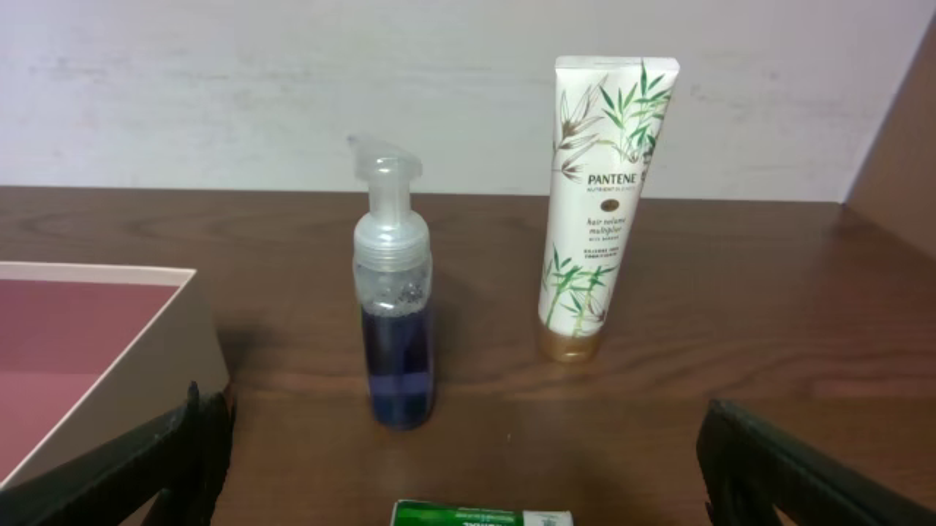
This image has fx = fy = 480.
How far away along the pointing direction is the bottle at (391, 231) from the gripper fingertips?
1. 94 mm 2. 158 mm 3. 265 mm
2

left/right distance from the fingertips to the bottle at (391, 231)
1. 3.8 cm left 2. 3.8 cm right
1

